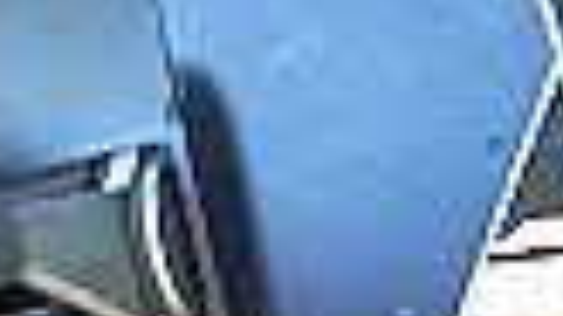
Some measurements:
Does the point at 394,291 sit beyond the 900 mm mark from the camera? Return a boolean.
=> False
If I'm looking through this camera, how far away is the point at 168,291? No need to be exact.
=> 343 mm
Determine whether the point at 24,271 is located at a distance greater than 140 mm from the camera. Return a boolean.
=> True
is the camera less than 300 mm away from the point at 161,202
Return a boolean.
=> False
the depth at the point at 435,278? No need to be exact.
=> 393 mm
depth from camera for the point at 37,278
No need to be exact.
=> 273 mm
